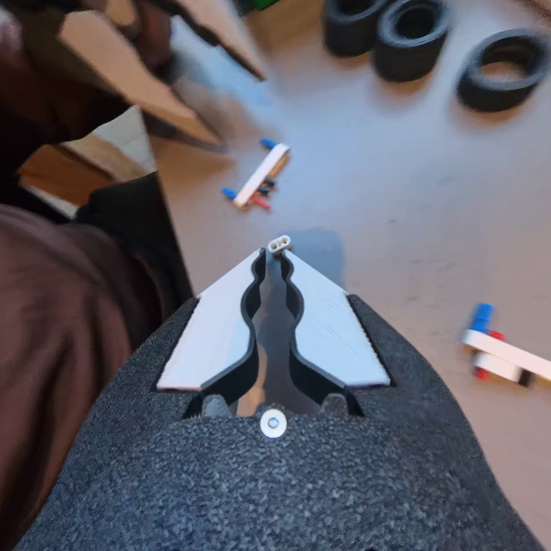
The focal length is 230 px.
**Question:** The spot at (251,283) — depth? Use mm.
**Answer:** 103 mm

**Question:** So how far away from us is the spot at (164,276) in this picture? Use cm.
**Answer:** 28.6 cm

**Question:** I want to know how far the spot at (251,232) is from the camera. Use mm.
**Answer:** 169 mm

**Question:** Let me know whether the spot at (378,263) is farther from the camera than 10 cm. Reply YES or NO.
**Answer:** YES

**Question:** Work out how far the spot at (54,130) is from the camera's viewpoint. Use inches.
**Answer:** 10.4 in

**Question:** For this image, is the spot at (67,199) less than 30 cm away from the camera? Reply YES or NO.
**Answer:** NO

